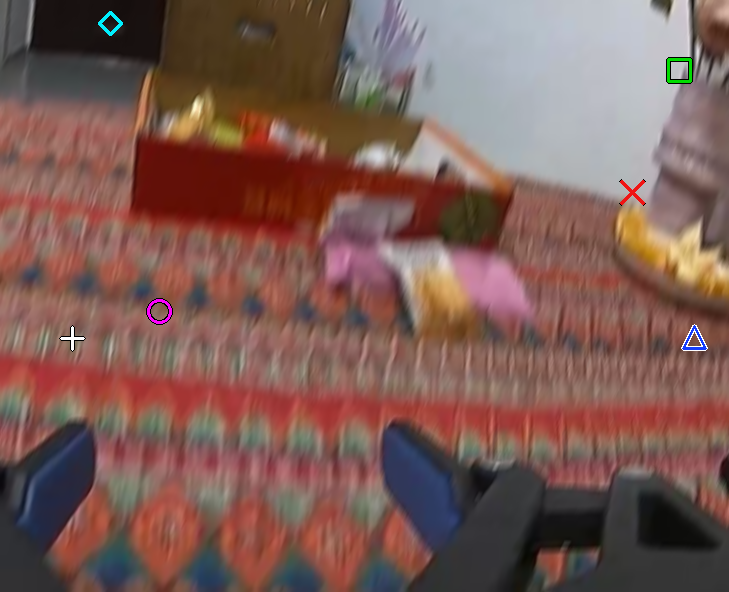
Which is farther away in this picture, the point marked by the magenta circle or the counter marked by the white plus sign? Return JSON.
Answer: {"estimate": "point marked by the magenta circle"}
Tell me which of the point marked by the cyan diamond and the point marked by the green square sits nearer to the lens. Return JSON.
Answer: {"estimate": "point marked by the green square"}
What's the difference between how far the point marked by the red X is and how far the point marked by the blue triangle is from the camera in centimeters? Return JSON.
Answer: {"estimate_cm": 58.2}
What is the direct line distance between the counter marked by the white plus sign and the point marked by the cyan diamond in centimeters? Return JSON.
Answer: {"estimate_cm": 475.9}
